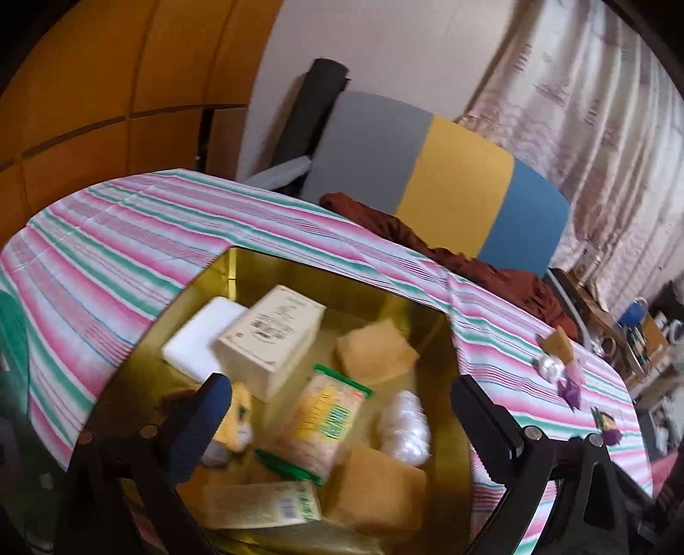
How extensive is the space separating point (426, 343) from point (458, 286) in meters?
0.23

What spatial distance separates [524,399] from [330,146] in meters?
1.00

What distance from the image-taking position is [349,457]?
0.524 feet

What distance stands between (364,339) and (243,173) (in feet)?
4.60

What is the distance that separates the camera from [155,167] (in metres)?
0.68

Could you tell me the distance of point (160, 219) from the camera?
0.37m

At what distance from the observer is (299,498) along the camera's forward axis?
0.13 metres

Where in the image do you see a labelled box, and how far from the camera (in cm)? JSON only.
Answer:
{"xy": [261, 504], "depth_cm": 11.8}

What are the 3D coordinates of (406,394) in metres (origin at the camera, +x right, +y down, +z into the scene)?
(0.060, 0.086, 0.220)

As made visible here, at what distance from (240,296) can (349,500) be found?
0.25m

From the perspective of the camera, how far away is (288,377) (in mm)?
239

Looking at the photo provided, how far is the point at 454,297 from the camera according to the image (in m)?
0.44

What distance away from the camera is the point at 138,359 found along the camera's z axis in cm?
15.9

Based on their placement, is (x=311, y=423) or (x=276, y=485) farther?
(x=311, y=423)

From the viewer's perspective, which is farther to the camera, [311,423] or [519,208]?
[519,208]

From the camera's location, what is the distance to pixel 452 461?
6.95 inches

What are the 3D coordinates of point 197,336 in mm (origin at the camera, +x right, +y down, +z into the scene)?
(-134, 35, 220)

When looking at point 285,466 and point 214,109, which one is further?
point 214,109
